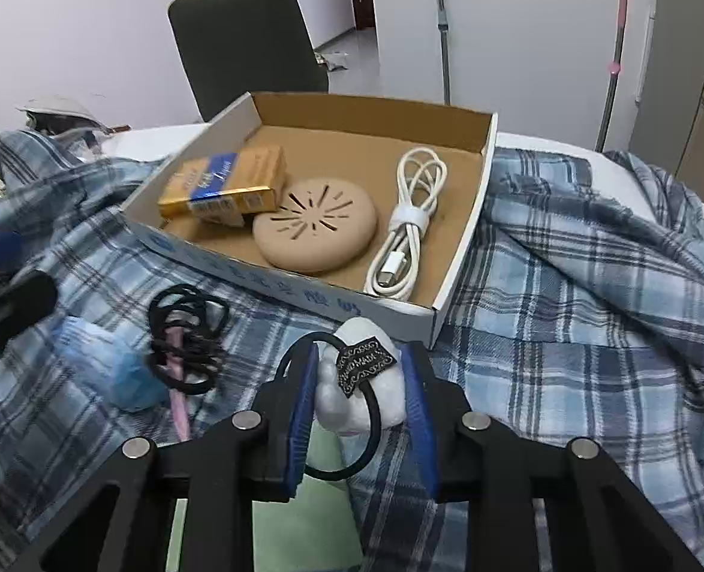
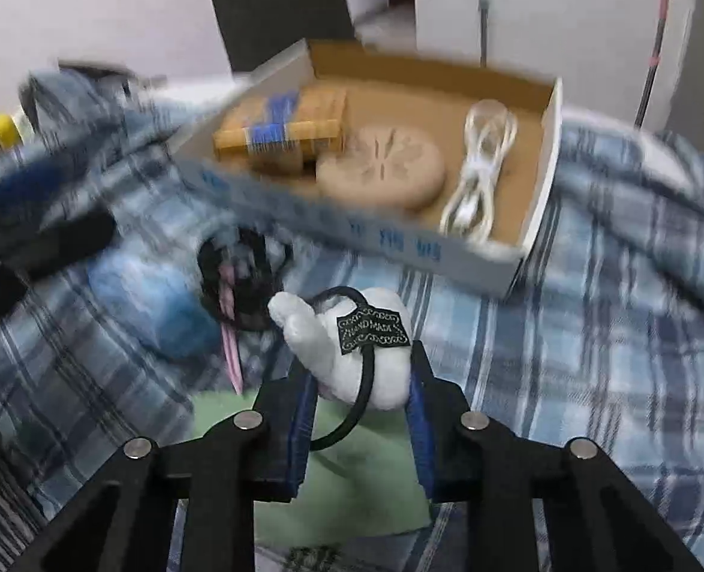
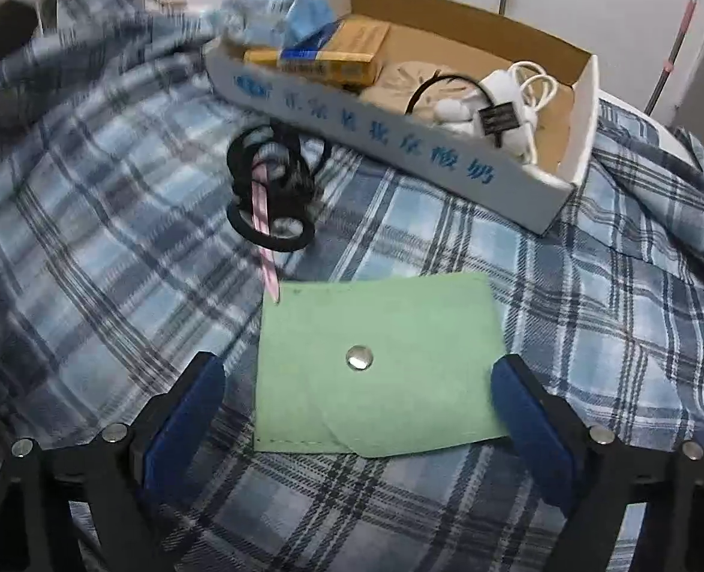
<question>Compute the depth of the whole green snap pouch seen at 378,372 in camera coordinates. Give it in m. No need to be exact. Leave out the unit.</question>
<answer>0.13</answer>
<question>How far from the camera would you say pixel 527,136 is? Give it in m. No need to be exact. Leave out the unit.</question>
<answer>0.18</answer>
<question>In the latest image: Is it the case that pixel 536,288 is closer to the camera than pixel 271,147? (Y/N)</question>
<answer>Y</answer>
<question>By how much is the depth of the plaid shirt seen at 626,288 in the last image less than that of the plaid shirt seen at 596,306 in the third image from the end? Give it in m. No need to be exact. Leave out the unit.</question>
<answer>0.03</answer>
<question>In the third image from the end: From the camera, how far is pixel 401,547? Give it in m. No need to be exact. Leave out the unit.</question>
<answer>0.13</answer>
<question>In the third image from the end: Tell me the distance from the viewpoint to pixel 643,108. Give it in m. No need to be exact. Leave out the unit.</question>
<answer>0.80</answer>
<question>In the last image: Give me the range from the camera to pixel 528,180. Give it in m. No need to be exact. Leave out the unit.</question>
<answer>0.15</answer>
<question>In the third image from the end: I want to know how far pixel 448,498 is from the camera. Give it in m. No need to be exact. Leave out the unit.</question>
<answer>0.07</answer>
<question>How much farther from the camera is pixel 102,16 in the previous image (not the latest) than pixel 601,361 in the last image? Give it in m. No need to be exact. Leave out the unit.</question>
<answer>0.89</answer>
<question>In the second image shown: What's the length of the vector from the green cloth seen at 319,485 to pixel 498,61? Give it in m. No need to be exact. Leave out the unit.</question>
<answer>1.34</answer>
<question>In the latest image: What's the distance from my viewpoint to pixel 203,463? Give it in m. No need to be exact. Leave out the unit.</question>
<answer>0.12</answer>
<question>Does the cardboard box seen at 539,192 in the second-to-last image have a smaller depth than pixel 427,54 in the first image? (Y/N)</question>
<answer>Y</answer>
